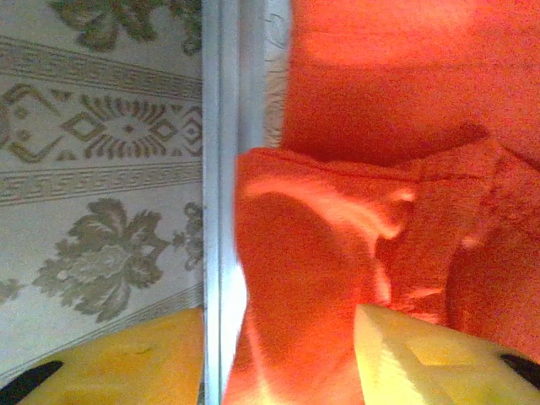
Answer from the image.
- what's the forward distance to the grey metal rail at x=222, y=168 from the fingertips along the tool axis
Answer in millimetres. No need to be exact. Don't use digits.
- One hundred thirty-five millimetres
- From the jaws, how far left or right is the grey metal rail at x=222, y=168? Answer in millimetres. No need to be exact. Don't use digits.
- Thirty-five millimetres left
